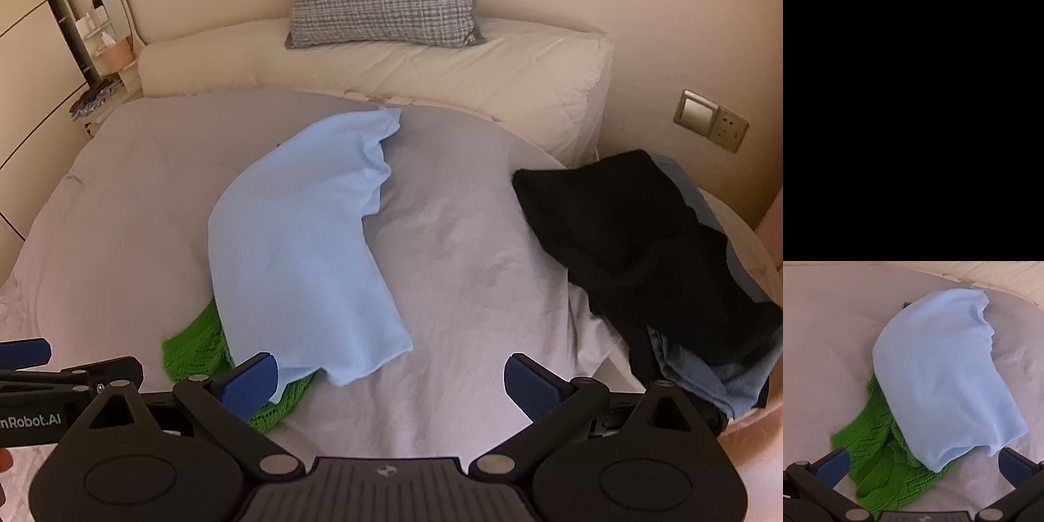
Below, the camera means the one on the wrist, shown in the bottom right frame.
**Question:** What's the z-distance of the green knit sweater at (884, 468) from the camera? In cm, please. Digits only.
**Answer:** 43.1

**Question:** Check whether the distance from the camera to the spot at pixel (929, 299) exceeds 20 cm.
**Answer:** yep

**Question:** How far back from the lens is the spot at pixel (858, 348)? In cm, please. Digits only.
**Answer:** 52.0

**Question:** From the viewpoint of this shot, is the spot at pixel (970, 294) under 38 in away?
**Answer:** yep

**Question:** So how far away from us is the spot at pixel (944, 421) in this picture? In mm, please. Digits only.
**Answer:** 362

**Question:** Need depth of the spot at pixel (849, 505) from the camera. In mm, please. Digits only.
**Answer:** 66

